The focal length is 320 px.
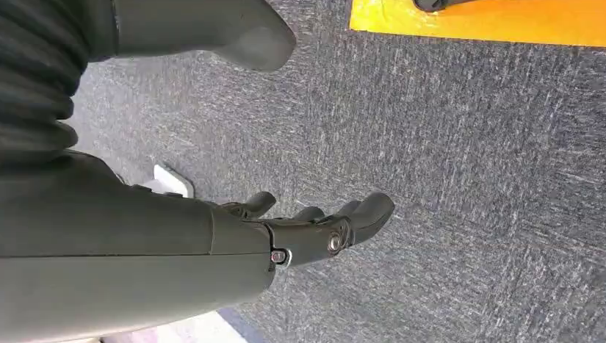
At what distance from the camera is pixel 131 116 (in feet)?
5.08

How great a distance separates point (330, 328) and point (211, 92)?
2.768 ft

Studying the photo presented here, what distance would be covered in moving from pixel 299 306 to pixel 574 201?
31.11 inches

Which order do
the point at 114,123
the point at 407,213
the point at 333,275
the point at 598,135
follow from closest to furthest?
1. the point at 598,135
2. the point at 407,213
3. the point at 333,275
4. the point at 114,123

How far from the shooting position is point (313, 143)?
820 mm

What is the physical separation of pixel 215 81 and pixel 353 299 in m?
0.79

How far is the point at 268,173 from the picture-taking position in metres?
0.96

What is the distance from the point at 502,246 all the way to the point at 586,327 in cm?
17.1

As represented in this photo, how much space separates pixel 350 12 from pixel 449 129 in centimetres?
31.9

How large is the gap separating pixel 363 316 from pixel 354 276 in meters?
0.12

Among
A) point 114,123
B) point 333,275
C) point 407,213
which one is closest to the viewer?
point 407,213

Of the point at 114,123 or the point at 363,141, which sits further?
the point at 114,123

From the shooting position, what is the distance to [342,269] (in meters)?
0.86

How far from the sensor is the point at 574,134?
0.47 metres

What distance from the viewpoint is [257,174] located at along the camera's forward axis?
99.5 cm

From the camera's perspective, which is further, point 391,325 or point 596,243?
point 391,325

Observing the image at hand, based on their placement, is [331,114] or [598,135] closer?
[598,135]

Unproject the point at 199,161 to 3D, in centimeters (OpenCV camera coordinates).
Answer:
(-39.5, -3.6, 121.4)

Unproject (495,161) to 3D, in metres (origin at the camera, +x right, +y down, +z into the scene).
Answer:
(0.338, -0.018, 0.553)

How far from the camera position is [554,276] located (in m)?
0.53

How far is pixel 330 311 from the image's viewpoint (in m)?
0.93

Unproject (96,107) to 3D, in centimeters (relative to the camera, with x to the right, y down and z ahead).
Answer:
(-120.6, -37.3, 185.2)

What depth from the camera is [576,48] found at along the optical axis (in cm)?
45.2
